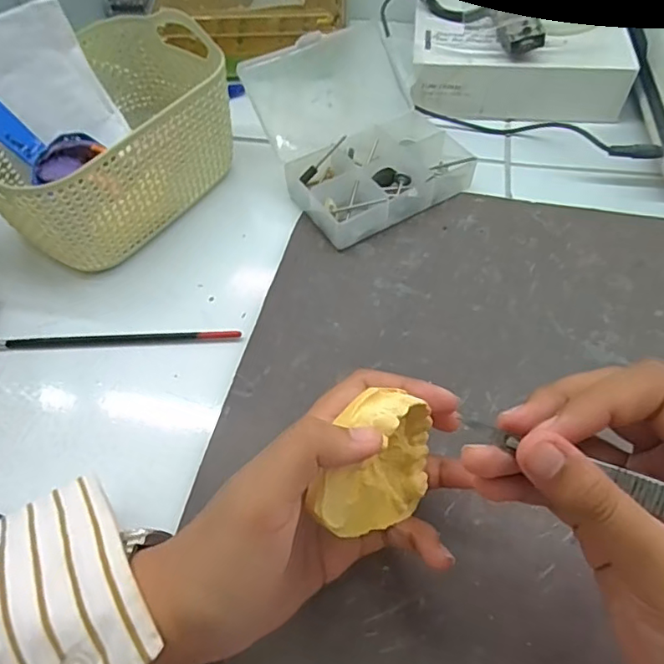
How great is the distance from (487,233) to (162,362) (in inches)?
8.94

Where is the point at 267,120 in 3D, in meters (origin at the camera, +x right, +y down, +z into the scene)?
(-0.044, -0.145, 0.371)

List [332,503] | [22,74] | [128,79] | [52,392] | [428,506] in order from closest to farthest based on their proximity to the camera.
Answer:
1. [332,503]
2. [428,506]
3. [52,392]
4. [22,74]
5. [128,79]

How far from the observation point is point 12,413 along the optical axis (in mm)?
304

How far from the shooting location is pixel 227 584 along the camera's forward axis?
177 millimetres

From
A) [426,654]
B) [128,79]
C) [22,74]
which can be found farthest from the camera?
[128,79]

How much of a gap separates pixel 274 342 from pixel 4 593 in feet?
0.578

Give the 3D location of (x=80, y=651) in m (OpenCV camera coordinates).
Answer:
(-0.084, 0.106, 0.180)

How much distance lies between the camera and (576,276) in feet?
1.125

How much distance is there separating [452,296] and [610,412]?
175mm

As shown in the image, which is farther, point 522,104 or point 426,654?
point 522,104

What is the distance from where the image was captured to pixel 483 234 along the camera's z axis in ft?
1.202

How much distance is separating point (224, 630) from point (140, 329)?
0.195m

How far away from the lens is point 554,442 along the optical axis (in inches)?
6.44

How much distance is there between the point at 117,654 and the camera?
0.180 meters

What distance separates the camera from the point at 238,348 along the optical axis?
1.048 ft

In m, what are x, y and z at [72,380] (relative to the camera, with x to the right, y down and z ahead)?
(-0.151, 0.028, 0.314)

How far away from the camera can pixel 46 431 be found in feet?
0.978

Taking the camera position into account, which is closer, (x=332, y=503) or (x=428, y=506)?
(x=332, y=503)

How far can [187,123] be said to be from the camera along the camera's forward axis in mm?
339

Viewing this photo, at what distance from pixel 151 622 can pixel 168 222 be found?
0.857 ft

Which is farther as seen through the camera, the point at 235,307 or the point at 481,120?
the point at 481,120

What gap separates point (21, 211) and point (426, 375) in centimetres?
24.8
